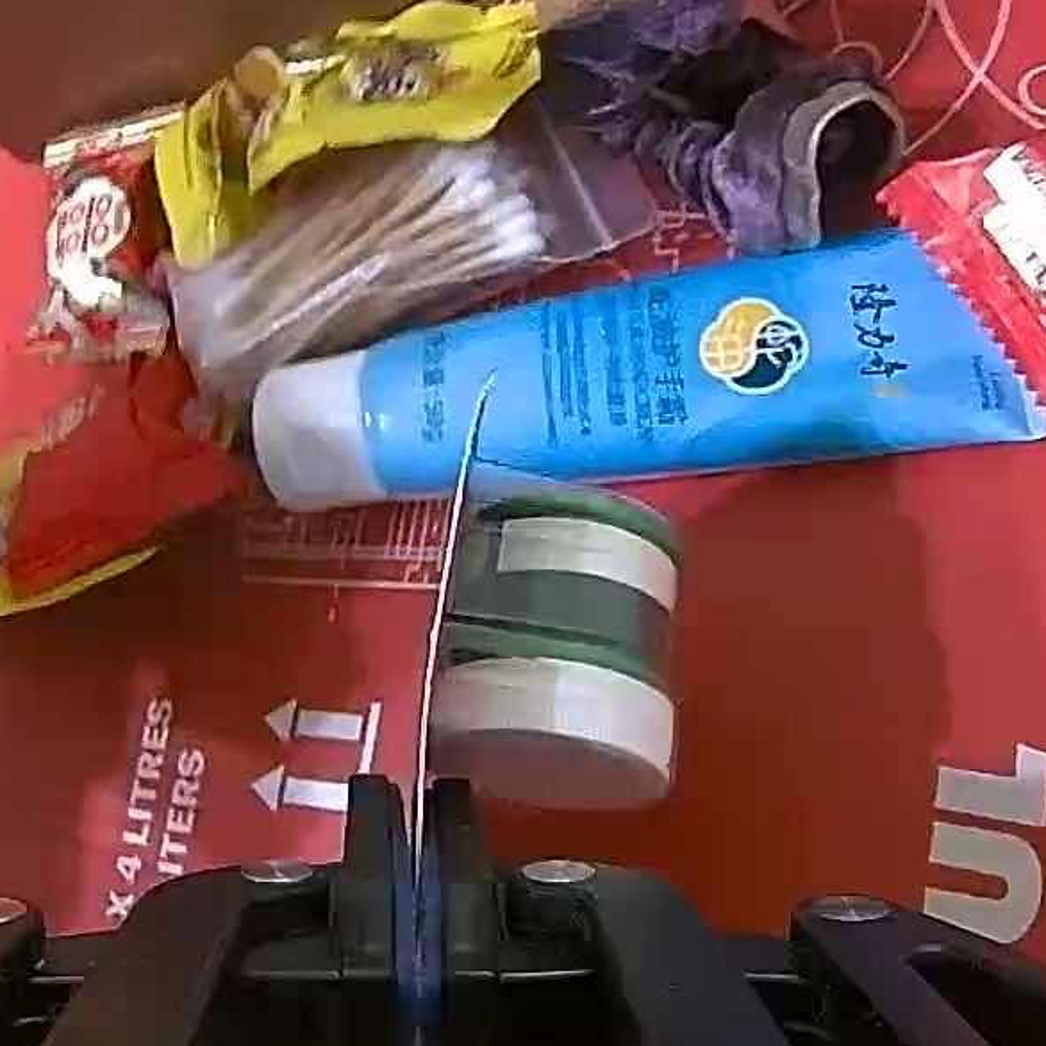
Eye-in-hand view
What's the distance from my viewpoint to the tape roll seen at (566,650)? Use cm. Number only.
14
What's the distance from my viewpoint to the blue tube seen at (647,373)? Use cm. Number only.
21
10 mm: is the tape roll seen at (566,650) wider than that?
Yes
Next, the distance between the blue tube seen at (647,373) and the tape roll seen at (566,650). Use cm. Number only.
9
